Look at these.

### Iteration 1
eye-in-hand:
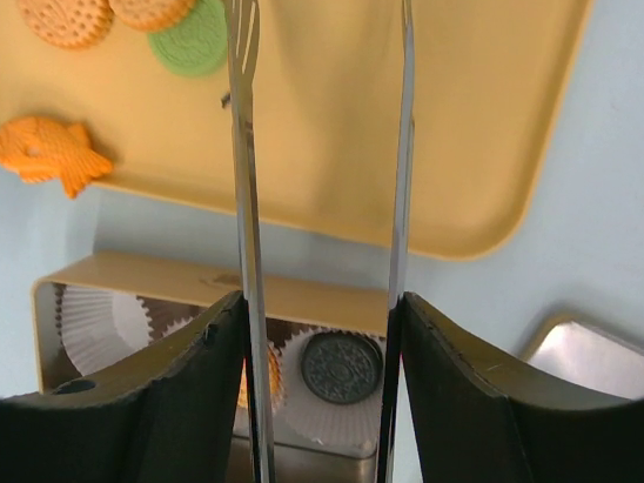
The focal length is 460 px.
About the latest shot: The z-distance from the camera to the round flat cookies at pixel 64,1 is 228 mm.

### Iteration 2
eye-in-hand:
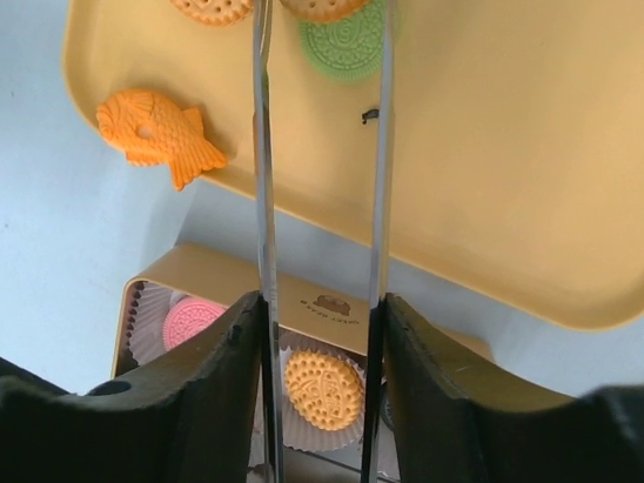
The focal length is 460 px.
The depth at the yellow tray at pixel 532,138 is 209 mm.

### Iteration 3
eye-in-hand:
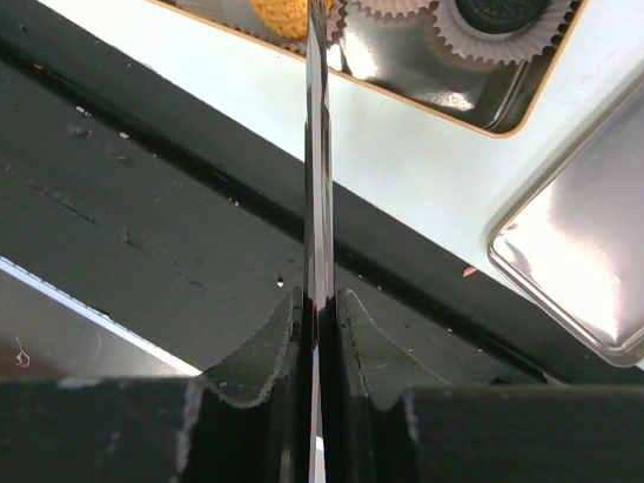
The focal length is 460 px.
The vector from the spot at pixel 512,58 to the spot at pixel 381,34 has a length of 65 mm.
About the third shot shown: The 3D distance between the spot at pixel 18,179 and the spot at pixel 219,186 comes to 130 mm.
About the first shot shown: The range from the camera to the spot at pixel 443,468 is 94 mm.
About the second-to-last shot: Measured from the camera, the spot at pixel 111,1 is 218 mm away.
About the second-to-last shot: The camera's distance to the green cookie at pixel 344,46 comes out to 202 mm.
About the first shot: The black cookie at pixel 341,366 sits 254 mm from the camera.
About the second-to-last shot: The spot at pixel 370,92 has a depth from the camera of 213 mm.
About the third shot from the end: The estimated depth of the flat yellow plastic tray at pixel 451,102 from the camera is 224 mm.
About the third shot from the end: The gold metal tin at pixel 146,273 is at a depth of 247 mm.
